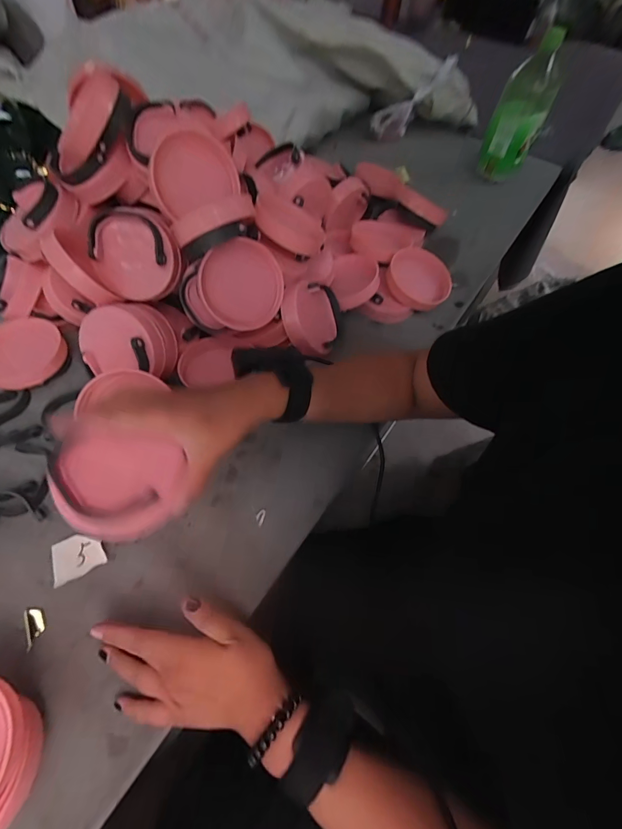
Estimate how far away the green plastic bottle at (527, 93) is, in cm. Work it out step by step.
Edges: (559, 26), (491, 180)
Physical size ≈ 31.0 cm
Size in the image = √((559 - 491)² + (180 - 26)²) = 168 px
Focal length ≈ 370 px
Depth = focal length × physical size / size in the image = 370 × 31.0 / 168 = 68.3 cm
